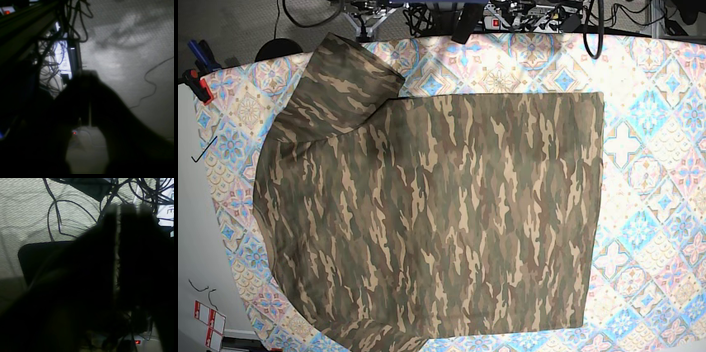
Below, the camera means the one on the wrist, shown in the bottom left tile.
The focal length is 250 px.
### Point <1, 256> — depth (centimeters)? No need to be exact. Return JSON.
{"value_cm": 85}

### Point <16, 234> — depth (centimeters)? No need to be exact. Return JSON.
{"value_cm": 78}

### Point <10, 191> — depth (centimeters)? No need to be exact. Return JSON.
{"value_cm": 68}

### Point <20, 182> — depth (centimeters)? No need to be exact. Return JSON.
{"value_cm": 66}

